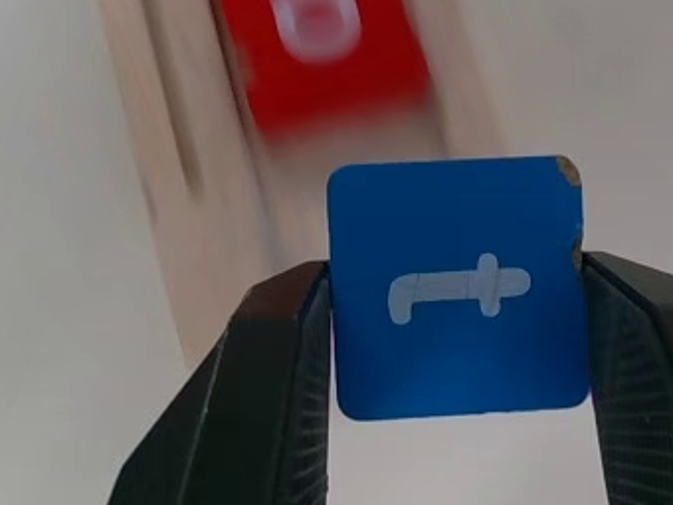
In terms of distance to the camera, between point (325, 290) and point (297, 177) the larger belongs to point (297, 177).
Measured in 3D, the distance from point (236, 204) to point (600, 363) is seven centimetres.
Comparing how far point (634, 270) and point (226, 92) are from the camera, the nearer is point (634, 270).
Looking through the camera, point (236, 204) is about fourteen centimetres away.
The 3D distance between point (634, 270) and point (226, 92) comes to eight centimetres.
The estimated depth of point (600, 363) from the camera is nine centimetres.
